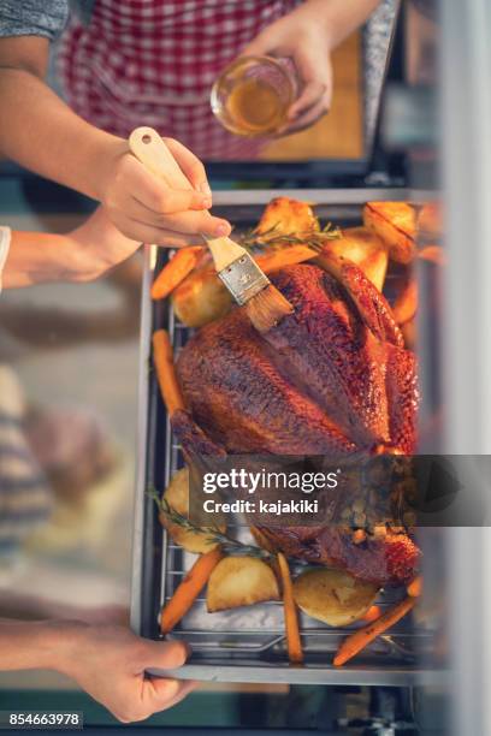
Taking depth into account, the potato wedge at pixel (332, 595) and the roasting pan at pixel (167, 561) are 15 centimetres apart.
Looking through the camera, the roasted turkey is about 86 centimetres away.
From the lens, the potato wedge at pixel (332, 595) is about 87 centimetres away.
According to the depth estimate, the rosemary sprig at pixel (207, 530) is 87 centimetres from the camera.
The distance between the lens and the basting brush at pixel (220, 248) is 83 centimetres.
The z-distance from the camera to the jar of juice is 99 centimetres.
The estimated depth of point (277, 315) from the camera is 86 centimetres.
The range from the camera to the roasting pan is 92 centimetres.
